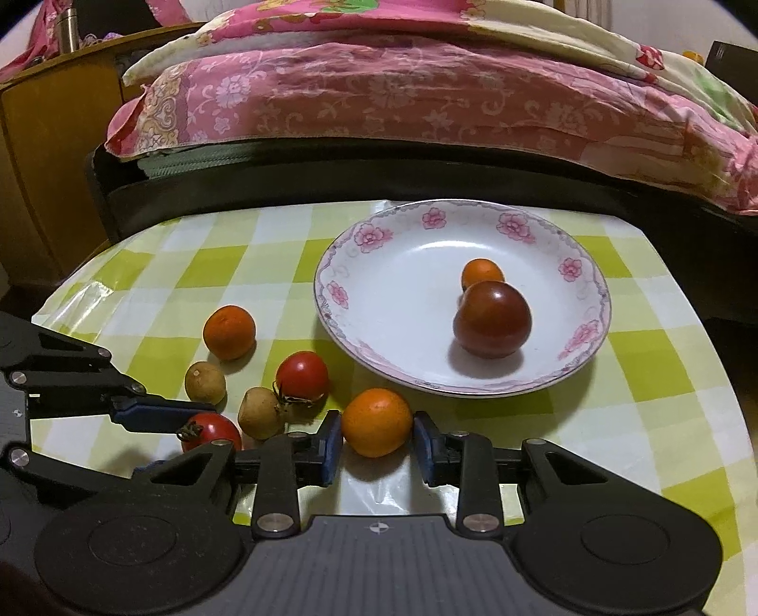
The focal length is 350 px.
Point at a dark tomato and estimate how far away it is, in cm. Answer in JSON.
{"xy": [491, 318], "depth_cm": 16.9}
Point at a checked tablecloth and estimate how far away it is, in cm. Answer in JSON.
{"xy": [654, 379], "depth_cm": 17.1}
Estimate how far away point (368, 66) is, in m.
0.253
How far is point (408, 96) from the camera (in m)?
0.261
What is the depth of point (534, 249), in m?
0.239
